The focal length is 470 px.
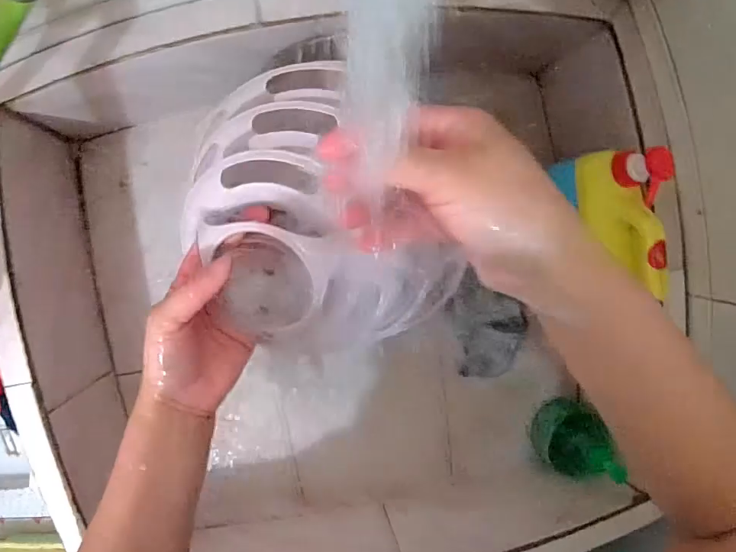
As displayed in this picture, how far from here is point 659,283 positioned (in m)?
0.352

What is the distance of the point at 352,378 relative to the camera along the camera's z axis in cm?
54.8

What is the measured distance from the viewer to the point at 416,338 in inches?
21.71

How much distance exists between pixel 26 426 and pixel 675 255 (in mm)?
661

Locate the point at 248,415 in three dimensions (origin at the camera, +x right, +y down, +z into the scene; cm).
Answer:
(-14.2, 16.6, 53.1)

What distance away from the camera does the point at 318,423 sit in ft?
1.783

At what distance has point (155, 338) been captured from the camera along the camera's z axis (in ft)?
0.871

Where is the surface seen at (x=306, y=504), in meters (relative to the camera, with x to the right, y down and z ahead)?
(-0.075, 0.290, 0.543)

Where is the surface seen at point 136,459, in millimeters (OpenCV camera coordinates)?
(-145, 114, 254)

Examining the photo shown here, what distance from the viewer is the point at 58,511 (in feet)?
1.082

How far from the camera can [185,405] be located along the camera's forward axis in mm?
274

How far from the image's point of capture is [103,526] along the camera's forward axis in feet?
0.757

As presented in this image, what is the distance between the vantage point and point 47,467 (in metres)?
0.330
